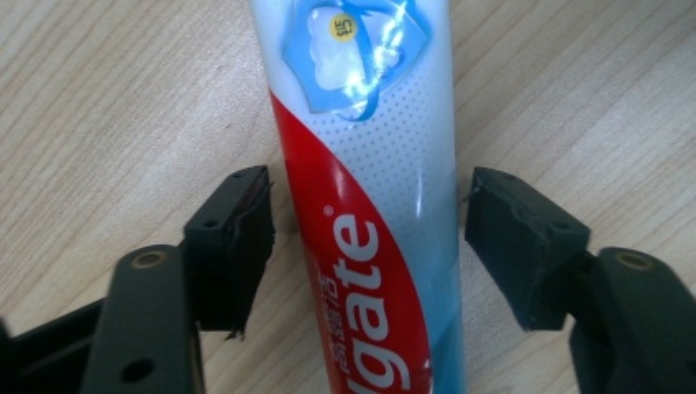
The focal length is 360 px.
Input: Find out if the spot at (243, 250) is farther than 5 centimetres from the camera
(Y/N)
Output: Y.
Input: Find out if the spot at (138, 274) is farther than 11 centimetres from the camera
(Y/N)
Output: N.
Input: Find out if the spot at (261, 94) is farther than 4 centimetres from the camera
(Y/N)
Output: Y.
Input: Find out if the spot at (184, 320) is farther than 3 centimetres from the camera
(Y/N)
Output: Y.
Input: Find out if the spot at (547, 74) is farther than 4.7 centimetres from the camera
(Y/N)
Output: Y.
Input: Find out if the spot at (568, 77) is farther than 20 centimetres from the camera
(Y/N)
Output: N.
